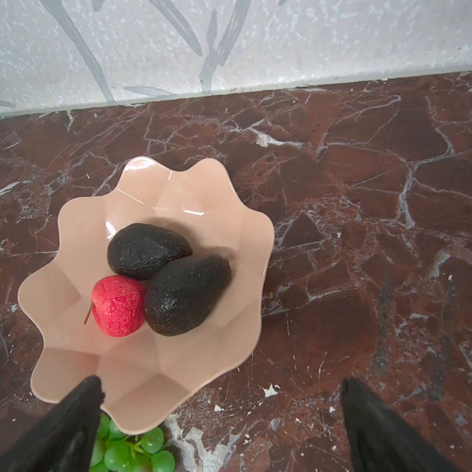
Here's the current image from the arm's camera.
**Question:** will need to grip the fruit bowl at pixel column 152, row 369, how wide is it
Roughly is fine.
**Answer:** roughly 0.24 m

**Question:** What's the minimum gripper opening that fits around the avocado at pixel column 186, row 287? Roughly is fine.
**Answer:** roughly 0.06 m

